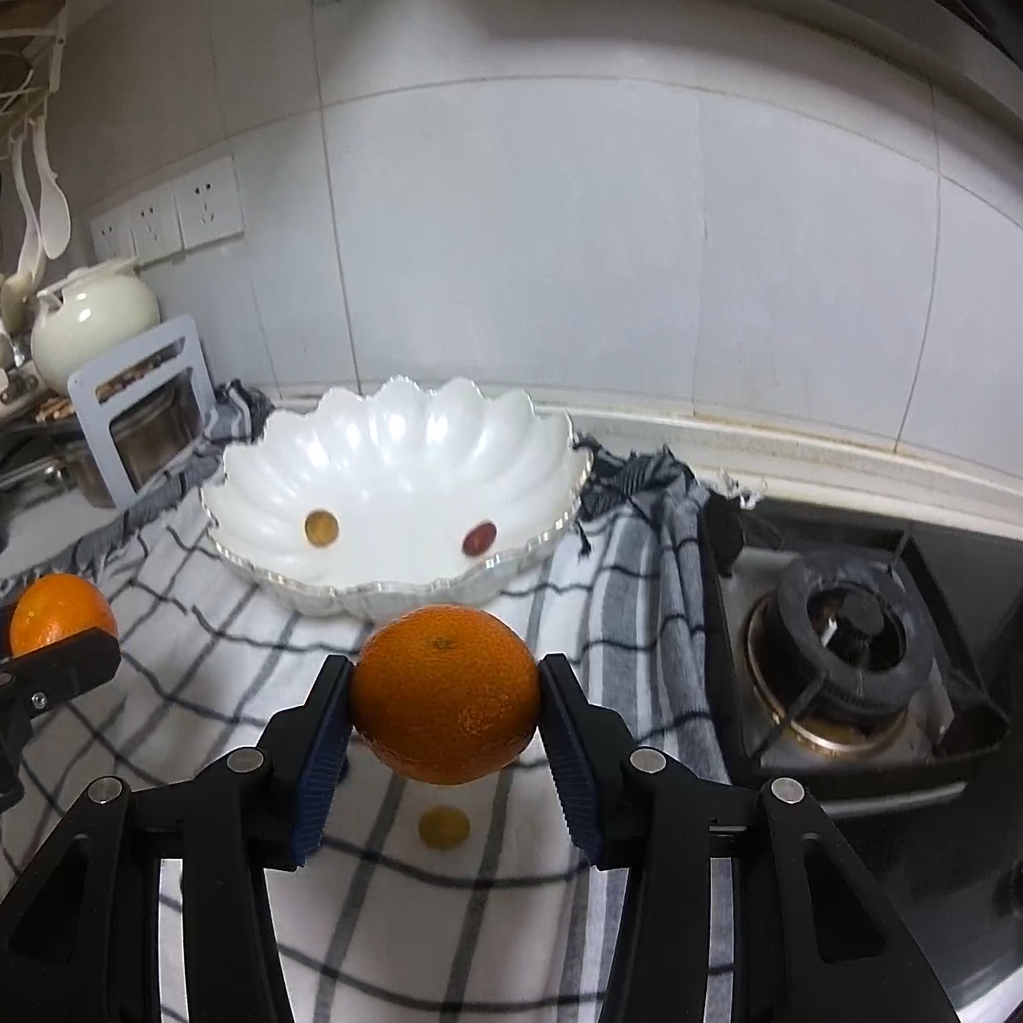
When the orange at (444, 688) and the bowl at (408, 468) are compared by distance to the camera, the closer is the orange.
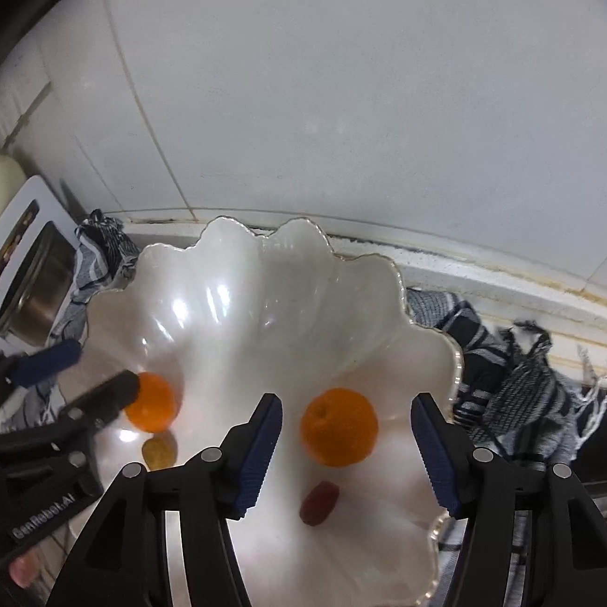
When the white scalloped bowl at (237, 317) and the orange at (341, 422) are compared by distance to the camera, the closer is the orange.
